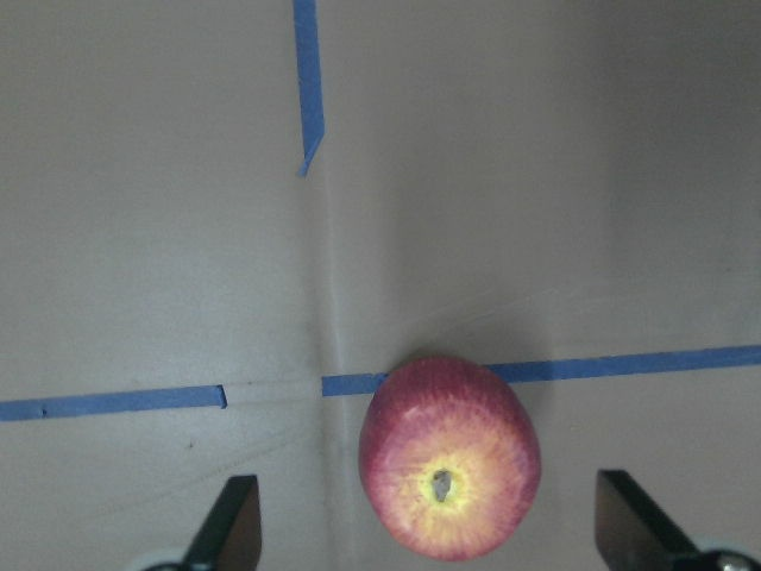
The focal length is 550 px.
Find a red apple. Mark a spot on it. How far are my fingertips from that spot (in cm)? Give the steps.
Where the fingertips would meet: pixel (423, 484), depth ≈ 16.0 cm
Red apple: pixel (450, 469), depth ≈ 20.7 cm
Ahead = object depth - fingertip depth = 20.7 - 16.0 = 4.7 cm
Right of the fingertips ≈ 1.3 cm
Down from the fingertips ≈ 1.1 cm
Straight-line distance = √(ahead² + right² + down²) = √(4.7² + 1.3² + 1.1²) = 5.0 cm
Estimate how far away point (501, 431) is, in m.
0.208
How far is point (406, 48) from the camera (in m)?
0.244
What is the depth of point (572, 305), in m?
0.261
